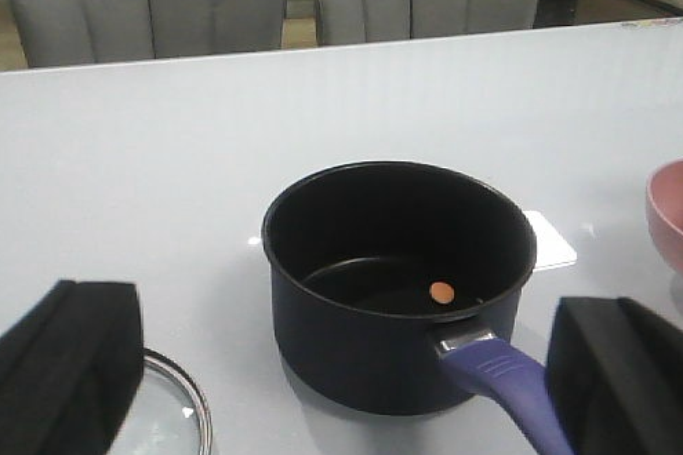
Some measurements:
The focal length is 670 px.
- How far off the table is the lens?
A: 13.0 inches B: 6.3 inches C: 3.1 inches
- A
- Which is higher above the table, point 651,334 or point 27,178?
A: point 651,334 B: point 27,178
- A
